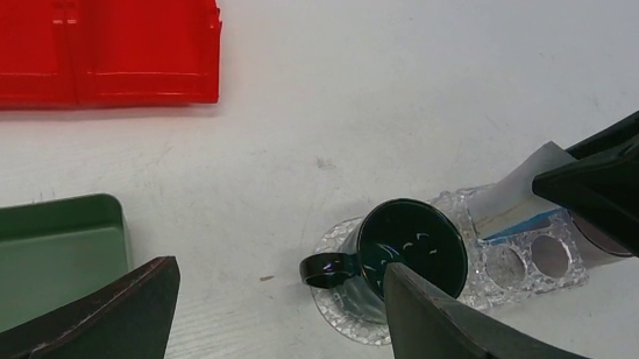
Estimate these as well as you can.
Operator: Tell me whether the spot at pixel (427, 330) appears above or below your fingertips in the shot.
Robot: Below.
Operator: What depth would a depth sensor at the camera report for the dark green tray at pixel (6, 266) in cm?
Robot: 35.1
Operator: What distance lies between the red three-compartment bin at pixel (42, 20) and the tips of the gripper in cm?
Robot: 42.6
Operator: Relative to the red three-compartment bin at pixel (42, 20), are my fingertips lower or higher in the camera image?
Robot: Lower.
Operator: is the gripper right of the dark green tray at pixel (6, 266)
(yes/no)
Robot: Yes.
